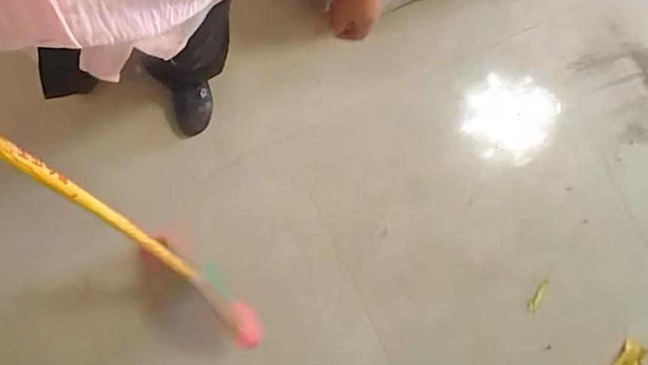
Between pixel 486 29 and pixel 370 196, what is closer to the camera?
pixel 370 196

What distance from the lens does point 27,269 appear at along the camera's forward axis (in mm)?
1277

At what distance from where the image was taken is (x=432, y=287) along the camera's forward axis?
4.144 feet

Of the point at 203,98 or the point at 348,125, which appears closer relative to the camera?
the point at 203,98

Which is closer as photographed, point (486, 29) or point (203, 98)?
point (203, 98)

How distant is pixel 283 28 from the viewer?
136.0 cm

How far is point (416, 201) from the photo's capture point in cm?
130.9

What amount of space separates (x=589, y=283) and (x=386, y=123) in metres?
0.694

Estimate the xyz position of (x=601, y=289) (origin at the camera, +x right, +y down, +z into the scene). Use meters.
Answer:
(0.739, 0.283, 1.287)

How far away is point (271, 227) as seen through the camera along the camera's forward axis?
1.266 meters

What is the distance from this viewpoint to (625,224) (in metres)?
1.287

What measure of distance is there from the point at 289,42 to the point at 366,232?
1.951ft

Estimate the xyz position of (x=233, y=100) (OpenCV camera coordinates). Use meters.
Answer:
(-0.255, -0.232, 1.299)

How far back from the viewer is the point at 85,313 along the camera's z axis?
4.416ft

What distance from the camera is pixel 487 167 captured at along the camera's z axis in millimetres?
1343

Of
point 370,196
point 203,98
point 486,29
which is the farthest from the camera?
point 486,29

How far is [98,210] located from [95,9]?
439mm

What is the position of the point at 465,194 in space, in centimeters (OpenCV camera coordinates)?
(39.4, 3.1, 132.9)

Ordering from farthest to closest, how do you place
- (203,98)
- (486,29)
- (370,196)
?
(486,29) > (370,196) > (203,98)

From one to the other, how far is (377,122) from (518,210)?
45.7cm

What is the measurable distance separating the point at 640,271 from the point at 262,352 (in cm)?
103.7

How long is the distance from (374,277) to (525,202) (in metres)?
0.471

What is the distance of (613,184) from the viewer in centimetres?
132.5
